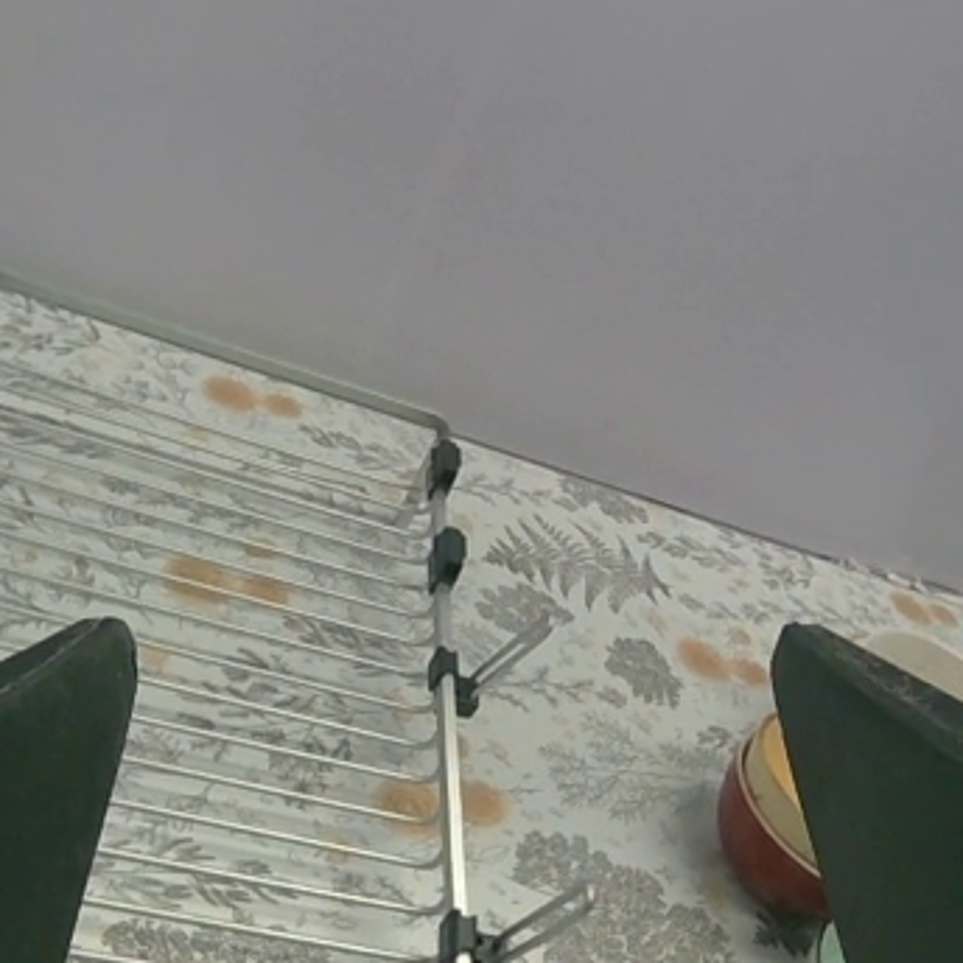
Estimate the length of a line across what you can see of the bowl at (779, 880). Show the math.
Real size ≈ 8.0 cm
Edge pixels: (725, 774), (798, 913)
Size in pixels = √((798 − 725)² + (913 − 774)²) = 157 px
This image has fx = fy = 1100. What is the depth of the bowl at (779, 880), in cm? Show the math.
Distance from the camera = focal length × real size ÷ size in pixels = 1100 × 8.0 ÷ 157 = 56.1 cm
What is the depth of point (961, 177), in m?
0.791
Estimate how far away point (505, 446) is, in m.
0.922
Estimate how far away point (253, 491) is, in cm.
71.7
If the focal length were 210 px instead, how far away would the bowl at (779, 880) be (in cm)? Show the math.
Distance from the camera = focal length × real size ÷ size in pixels = 210 × 8.0 ÷ 157 = 10.7 cm
